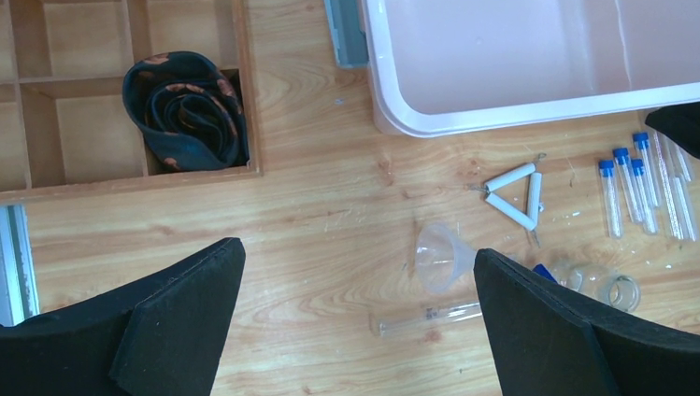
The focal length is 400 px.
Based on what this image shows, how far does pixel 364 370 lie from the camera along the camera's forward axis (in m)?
0.386

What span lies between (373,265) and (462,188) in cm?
11.8

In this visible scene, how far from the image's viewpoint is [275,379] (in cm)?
37.5

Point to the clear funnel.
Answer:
[442, 257]

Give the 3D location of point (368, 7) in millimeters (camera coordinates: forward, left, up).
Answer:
(245, -11, 116)

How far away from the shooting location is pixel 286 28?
385mm

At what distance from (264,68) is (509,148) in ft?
0.839

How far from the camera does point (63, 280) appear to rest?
1.165 ft

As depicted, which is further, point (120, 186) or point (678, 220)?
point (678, 220)

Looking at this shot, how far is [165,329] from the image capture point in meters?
0.093

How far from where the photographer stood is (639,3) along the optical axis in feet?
1.177

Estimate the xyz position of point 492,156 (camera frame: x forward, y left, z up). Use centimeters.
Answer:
(40.8, -14.6, 4.2)

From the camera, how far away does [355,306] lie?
1.268ft

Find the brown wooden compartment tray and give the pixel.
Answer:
(122, 27)

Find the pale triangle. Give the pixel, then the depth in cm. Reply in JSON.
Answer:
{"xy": [510, 176], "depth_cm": 40.1}

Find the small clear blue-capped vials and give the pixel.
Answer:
[626,184]

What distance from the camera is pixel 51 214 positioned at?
0.356m

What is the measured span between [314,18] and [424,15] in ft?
0.359

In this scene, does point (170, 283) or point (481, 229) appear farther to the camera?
point (481, 229)

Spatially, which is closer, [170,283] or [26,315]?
[170,283]

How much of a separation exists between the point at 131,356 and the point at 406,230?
330mm
